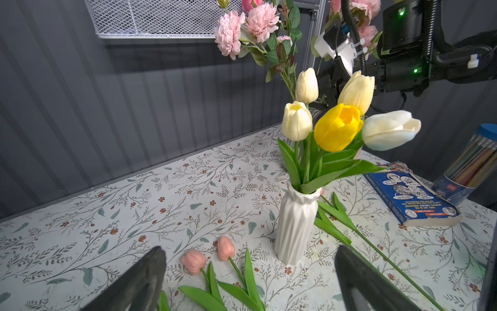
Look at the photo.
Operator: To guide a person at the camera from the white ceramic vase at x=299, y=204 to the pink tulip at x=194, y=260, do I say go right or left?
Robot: left
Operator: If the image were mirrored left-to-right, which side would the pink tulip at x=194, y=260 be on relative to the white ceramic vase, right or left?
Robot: right
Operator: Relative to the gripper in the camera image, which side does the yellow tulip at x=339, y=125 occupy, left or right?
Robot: right
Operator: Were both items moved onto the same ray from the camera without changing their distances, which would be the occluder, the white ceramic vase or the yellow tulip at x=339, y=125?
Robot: the yellow tulip
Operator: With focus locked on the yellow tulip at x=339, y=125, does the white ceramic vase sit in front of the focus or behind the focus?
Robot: behind the focus
